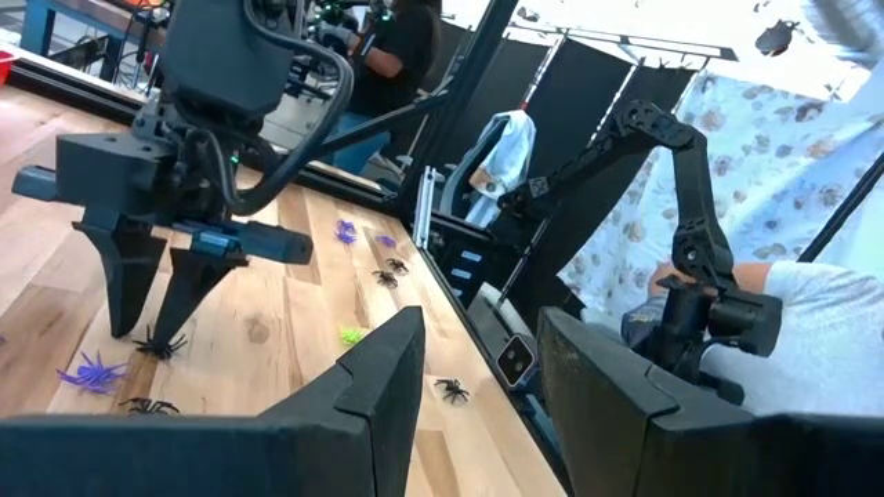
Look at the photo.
> If x-coordinates increased from the right edge toward the left edge, would the purple spider near column 97, row 377 have a higher x-coordinate than the black spider near column 456, row 392?
Yes.
> If the gripper traveled in a straight line from the camera to each object, which trip would be longer, the purple spider near column 97, row 377 or the black spider near column 456, row 392?
The black spider.
> With x increasing rightward, is the step dx from the purple spider near column 97, row 377 to the image centre positive?
Yes.
